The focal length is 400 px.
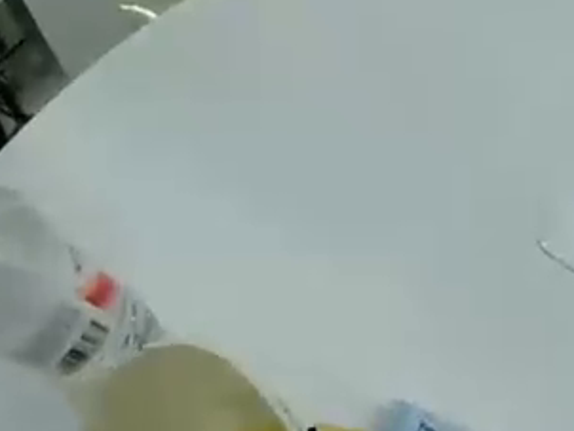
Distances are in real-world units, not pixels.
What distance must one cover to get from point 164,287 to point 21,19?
5.991 ft

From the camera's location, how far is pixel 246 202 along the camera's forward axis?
0.855ft

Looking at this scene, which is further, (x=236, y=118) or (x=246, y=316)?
(x=236, y=118)

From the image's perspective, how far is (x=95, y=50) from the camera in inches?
64.98

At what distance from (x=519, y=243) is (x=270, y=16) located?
320 mm

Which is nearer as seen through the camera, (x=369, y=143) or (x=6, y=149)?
(x=369, y=143)

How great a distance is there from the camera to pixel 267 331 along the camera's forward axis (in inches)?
8.43

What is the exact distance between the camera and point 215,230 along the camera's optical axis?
253 millimetres

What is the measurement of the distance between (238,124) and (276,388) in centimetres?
19.3

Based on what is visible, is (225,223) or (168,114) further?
(168,114)

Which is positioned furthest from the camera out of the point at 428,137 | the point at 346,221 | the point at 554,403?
the point at 428,137

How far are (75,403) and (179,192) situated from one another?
0.517 feet

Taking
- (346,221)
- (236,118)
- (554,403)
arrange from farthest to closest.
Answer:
(236,118) > (346,221) > (554,403)

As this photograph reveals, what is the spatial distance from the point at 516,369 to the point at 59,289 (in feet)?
0.730

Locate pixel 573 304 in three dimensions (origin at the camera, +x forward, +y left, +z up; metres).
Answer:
(0.193, -0.172, -0.049)

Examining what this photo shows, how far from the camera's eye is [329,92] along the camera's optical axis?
307 millimetres

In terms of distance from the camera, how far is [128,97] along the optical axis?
1.124ft

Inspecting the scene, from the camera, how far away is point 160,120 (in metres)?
0.317

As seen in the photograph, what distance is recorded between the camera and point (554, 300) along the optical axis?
197 mm

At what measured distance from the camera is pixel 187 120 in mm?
312

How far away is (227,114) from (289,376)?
0.203 metres

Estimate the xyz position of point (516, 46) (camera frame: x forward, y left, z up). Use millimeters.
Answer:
(321, -218, 171)

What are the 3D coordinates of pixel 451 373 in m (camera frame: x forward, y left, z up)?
(0.187, -0.086, -0.082)
